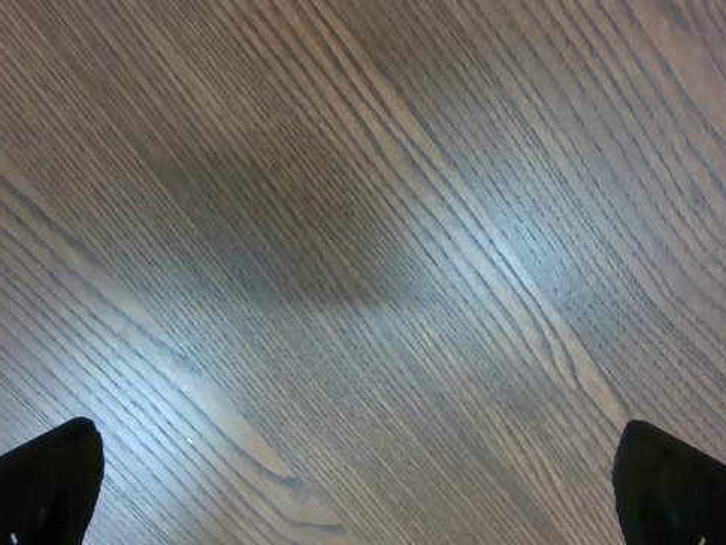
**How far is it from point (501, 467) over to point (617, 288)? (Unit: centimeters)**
11.3 centimeters

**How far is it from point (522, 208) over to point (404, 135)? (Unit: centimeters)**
6.7 centimeters

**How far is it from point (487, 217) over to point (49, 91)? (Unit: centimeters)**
21.3 centimeters

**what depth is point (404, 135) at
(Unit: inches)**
9.1 inches

